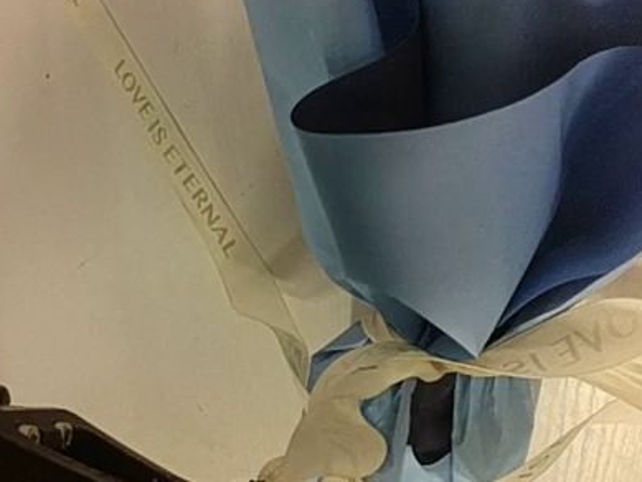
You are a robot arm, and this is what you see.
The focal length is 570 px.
Looking through the camera, pixel column 424, row 281 is about 12 centimetres away.
Between the creased blue paper at column 490, row 202 and the off-white printed ribbon at column 179, row 169, the distance is 19 centimetres.
From where the picture was taken, pixel column 466, row 259 is about 12 centimetres away.
Between the creased blue paper at column 490, row 202 and the off-white printed ribbon at column 179, row 169, the more distant from the lens is the off-white printed ribbon.
In this image, the depth of pixel column 30, row 132 is roughly 33 centimetres.
Of pixel column 217, row 73 and pixel column 42, row 197, nearest the camera position is pixel column 217, row 73.
